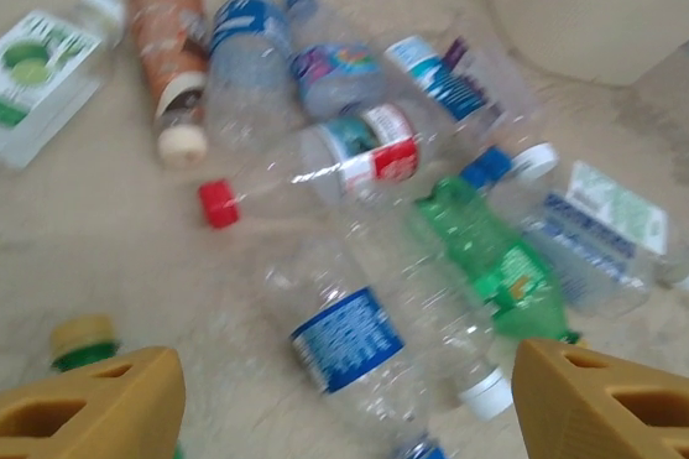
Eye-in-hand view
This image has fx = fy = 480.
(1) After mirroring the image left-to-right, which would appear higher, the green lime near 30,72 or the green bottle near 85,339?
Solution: the green lime
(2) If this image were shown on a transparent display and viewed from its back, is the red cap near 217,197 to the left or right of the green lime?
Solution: left
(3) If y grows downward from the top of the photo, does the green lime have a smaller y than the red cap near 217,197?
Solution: yes
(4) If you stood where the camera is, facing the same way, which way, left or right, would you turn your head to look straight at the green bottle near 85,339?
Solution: left
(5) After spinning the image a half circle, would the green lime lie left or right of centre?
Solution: right
